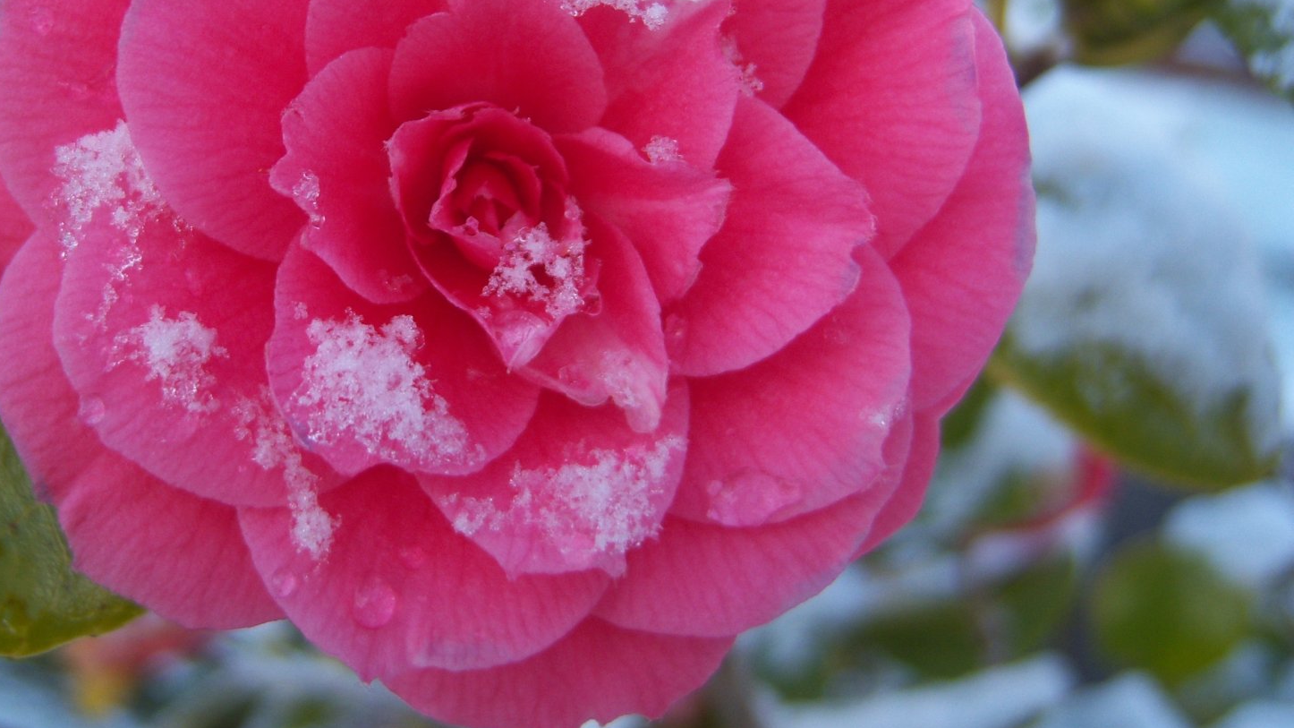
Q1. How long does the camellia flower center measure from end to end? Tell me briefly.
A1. The estimated length of the camellia flower center is 1.9cm.

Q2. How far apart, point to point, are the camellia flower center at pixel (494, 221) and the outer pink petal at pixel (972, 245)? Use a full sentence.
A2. The vector from the camellia flower center at pixel (494, 221) to the outer pink petal at pixel (972, 245) has a length of 3.8cm.

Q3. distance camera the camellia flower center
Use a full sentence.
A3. The camera sees the camellia flower center at a depth of 12.9cm.

